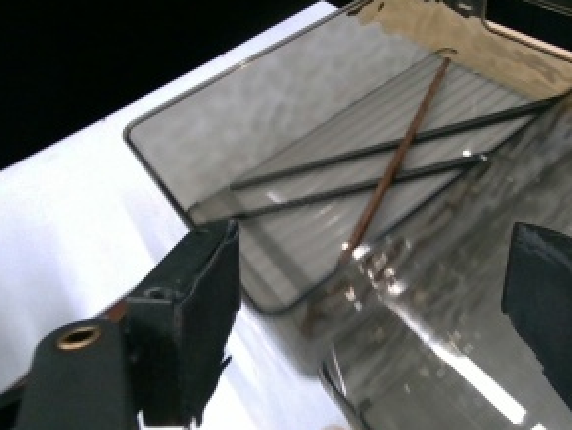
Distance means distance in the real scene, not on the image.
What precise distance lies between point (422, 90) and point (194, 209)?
191 mm

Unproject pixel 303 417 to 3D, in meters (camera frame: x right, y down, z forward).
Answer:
(0.009, 0.095, 0.201)

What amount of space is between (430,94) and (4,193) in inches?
13.37

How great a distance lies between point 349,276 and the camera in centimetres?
15.8

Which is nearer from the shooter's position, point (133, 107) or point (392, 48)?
point (392, 48)

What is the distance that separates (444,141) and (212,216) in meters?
0.164

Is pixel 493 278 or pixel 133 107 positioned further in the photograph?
pixel 133 107

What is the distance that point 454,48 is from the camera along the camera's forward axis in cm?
33.9

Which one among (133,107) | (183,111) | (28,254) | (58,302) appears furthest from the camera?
(133,107)

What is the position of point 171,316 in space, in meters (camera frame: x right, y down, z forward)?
(-0.017, 0.015, 0.066)

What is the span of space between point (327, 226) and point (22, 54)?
490mm

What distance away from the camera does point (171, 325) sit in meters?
0.066

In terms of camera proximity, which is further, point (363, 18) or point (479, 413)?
point (363, 18)

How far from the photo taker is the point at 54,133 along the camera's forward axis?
61.6 centimetres

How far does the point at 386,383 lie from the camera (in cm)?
19.8

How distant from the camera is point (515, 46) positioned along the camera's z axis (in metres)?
0.295

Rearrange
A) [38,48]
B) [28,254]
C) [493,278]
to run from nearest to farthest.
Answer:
[493,278] → [28,254] → [38,48]

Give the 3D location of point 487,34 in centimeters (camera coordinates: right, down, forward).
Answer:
(15.1, -13.5, 30.8)

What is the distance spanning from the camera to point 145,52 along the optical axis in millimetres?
636

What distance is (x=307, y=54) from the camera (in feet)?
0.928

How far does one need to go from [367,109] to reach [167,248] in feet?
0.574

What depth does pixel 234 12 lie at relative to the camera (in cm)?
69.6

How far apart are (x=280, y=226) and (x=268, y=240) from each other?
12 millimetres
